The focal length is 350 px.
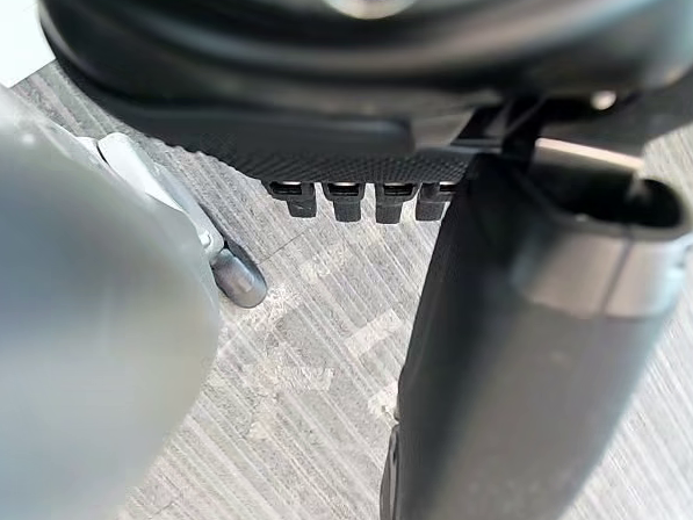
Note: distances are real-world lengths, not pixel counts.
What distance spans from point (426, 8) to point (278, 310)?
587 mm

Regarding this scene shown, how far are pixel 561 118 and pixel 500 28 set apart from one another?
0.044ft

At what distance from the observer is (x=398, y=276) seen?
0.632 m

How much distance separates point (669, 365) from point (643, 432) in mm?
165

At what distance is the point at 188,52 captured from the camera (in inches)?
1.66

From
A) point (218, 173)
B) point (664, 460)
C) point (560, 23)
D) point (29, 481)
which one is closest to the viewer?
point (560, 23)

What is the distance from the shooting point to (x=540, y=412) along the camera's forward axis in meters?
0.046

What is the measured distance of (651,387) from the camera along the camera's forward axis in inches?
28.95

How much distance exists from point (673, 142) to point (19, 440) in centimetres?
105.4

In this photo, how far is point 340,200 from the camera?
114mm

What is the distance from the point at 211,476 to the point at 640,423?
0.913 meters

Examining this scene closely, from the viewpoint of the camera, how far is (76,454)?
0.146m

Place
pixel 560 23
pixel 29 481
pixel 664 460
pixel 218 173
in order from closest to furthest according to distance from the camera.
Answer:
pixel 560 23 → pixel 29 481 → pixel 218 173 → pixel 664 460

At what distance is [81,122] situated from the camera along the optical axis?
54.6cm

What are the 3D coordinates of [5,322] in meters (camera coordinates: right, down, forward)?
(-0.114, 0.021, 0.120)

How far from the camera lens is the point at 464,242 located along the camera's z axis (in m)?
0.049

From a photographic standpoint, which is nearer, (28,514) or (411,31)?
(411,31)

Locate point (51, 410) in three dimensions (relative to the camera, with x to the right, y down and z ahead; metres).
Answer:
(-0.110, 0.056, 0.131)

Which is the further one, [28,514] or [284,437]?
[284,437]

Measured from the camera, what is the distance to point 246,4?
0.045 metres

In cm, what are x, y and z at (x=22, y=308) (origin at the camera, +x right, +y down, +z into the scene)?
(-11.4, 1.7, 12.7)

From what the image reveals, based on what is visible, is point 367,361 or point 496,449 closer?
point 496,449

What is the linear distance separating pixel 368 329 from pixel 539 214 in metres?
0.602
